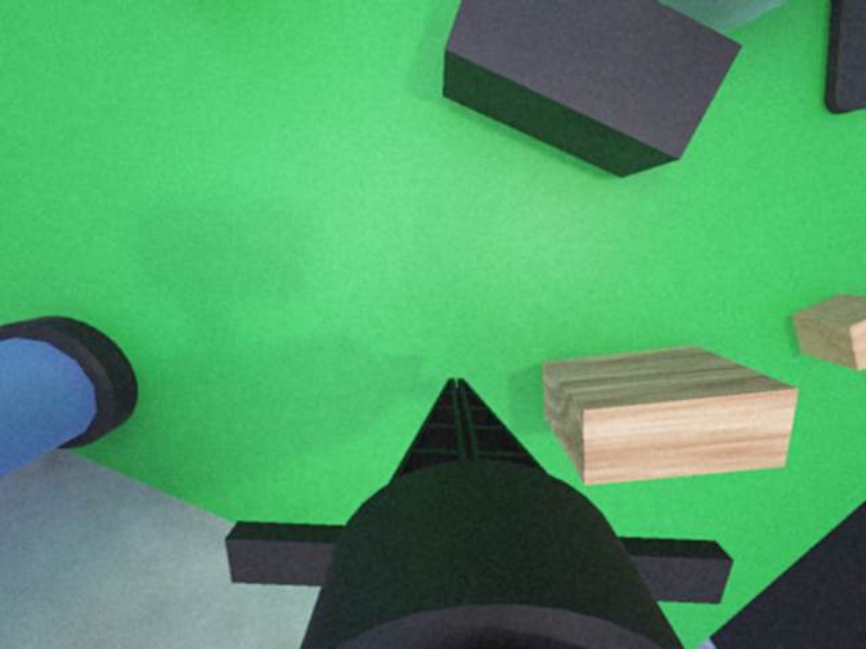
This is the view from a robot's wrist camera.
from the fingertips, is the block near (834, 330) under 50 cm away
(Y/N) Y
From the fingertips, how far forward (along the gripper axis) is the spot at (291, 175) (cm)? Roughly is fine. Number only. 5
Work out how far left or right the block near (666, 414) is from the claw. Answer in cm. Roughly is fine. right by 10
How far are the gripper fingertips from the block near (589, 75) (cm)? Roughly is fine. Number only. 15
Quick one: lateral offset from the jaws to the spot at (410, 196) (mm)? left by 26
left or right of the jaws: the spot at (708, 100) right
